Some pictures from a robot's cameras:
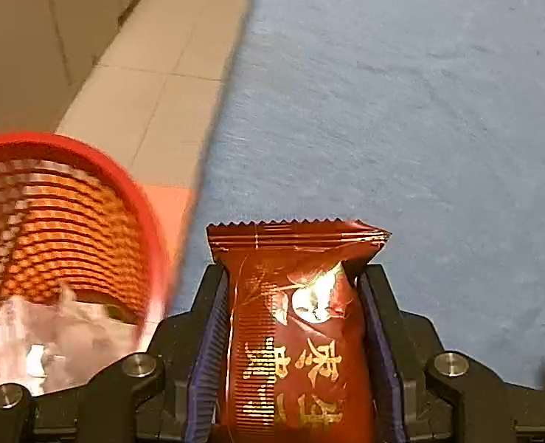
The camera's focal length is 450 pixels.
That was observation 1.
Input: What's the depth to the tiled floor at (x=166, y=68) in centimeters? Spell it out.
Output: one hundred thirty-six centimetres
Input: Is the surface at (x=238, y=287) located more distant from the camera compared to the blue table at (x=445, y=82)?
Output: no
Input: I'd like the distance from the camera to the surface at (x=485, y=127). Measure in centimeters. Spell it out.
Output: thirty-one centimetres
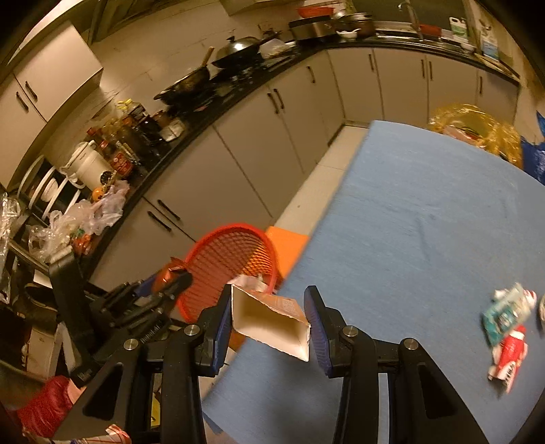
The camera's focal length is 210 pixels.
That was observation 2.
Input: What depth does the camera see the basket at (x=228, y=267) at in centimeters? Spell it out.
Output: forty-seven centimetres
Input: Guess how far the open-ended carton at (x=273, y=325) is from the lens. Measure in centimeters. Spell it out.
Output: eleven centimetres
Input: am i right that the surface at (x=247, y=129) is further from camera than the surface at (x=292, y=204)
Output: no
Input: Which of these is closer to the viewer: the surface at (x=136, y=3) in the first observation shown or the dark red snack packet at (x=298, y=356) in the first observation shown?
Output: the dark red snack packet at (x=298, y=356) in the first observation shown
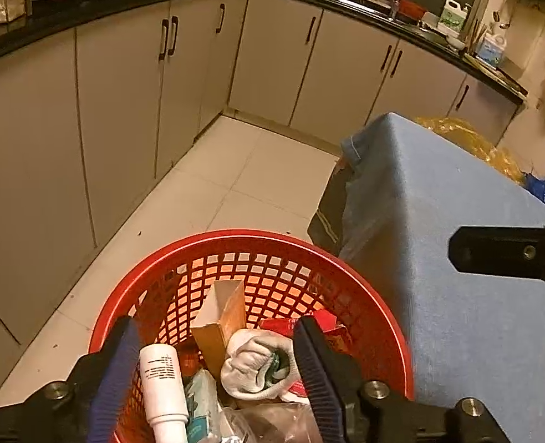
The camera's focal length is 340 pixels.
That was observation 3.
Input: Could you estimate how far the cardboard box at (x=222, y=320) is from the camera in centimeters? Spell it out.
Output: twenty-four centimetres
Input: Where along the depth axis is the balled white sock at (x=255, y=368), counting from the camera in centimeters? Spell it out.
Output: twenty-four centimetres
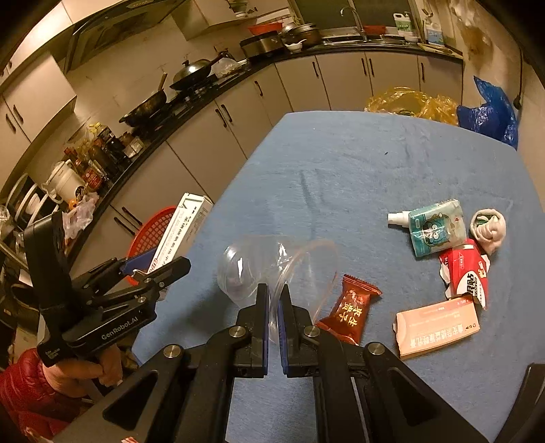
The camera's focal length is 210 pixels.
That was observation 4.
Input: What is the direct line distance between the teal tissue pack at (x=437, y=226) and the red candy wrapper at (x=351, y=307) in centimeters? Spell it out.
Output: fourteen centimetres
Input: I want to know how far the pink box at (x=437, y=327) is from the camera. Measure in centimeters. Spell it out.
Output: fourteen centimetres
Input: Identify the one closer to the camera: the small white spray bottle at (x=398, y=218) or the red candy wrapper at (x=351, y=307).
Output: the red candy wrapper
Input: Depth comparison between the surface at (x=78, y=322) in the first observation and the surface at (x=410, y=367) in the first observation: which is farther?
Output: the surface at (x=78, y=322) in the first observation
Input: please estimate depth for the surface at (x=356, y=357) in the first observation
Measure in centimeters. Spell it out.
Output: ten centimetres
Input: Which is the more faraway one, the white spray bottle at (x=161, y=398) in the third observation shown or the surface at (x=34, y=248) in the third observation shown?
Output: the surface at (x=34, y=248) in the third observation shown
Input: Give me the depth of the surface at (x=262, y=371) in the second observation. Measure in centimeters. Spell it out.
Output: twenty-four centimetres
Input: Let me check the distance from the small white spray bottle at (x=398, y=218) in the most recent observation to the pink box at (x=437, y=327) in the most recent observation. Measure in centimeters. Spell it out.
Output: fifteen centimetres
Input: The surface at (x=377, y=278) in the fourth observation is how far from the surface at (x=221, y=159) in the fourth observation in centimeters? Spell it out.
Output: one hundred ten centimetres
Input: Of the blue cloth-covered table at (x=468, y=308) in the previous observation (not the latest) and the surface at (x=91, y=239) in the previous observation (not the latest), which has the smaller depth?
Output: the blue cloth-covered table at (x=468, y=308) in the previous observation (not the latest)
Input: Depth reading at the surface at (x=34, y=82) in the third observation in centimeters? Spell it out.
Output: forty-six centimetres
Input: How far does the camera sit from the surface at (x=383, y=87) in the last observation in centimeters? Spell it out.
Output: one hundred one centimetres
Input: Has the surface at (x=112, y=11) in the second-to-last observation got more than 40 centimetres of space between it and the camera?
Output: yes
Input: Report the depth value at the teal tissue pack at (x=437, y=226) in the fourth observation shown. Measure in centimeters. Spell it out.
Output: nineteen centimetres
